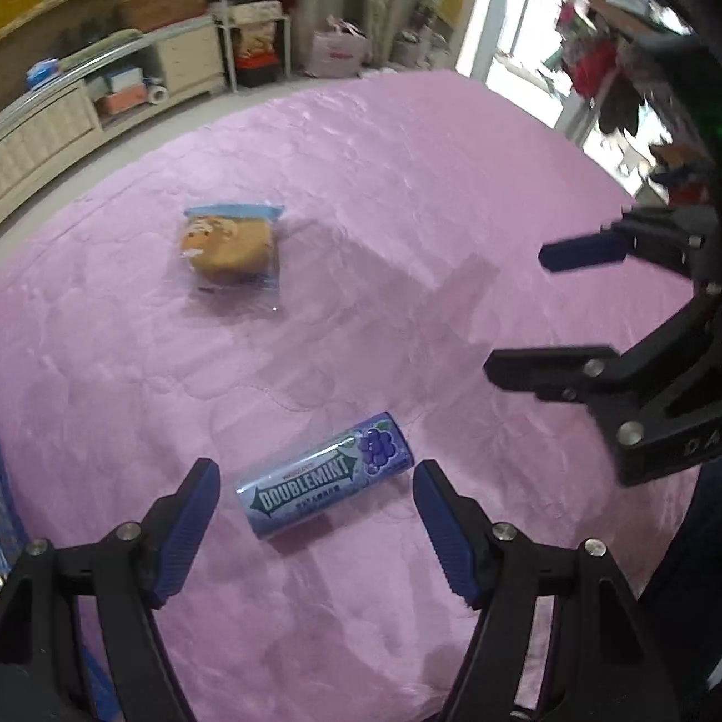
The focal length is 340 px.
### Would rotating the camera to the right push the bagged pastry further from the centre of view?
yes

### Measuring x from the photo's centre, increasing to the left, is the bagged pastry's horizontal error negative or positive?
positive

